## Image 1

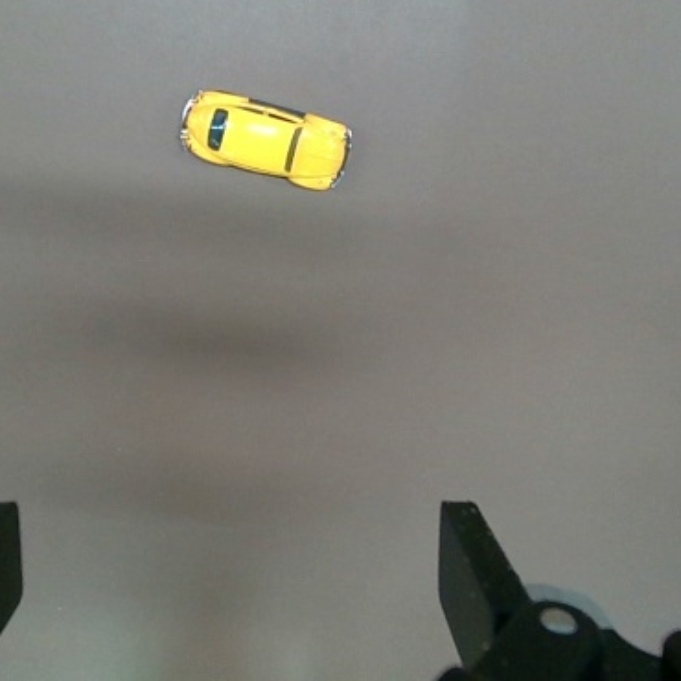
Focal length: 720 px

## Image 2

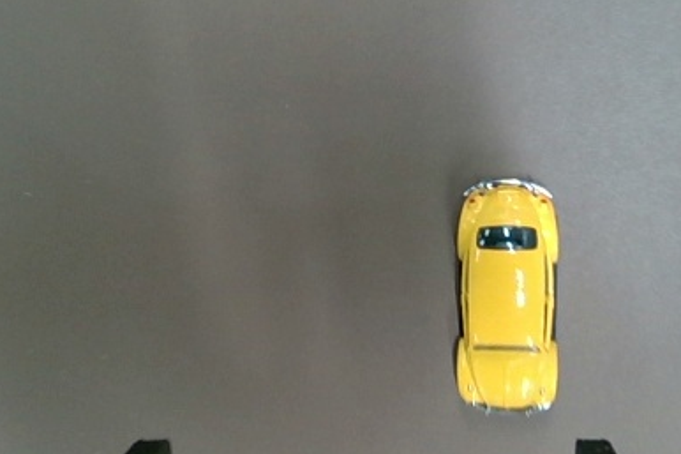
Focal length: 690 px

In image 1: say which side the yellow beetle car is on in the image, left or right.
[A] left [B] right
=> A
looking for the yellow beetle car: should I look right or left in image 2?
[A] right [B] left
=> A
